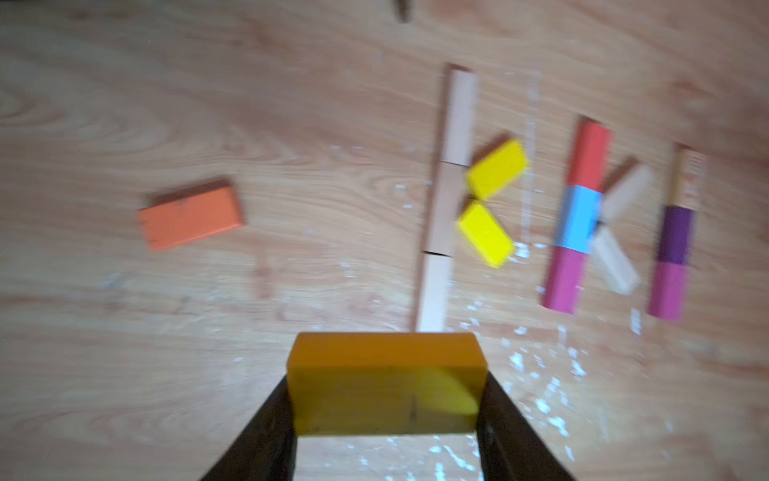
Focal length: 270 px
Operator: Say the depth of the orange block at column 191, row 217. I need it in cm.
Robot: Approx. 19.4 cm
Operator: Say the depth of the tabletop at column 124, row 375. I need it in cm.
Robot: Approx. 20.1 cm
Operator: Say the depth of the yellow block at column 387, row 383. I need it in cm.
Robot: Approx. 7.7 cm
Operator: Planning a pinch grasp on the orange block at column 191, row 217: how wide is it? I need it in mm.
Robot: Approx. 29 mm
